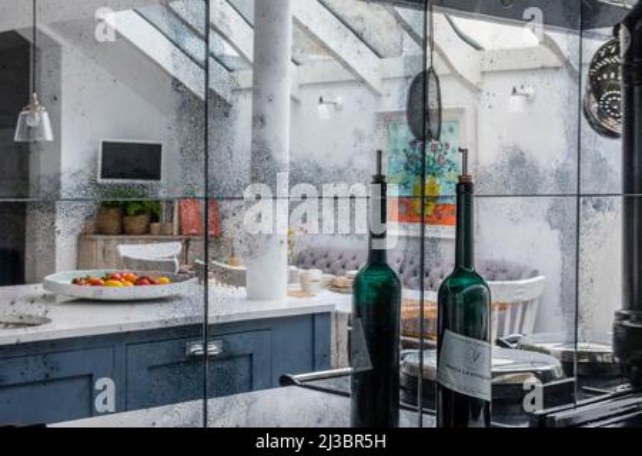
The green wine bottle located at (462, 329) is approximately 0.06 metres in width.
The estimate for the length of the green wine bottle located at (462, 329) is 0.35 metres.
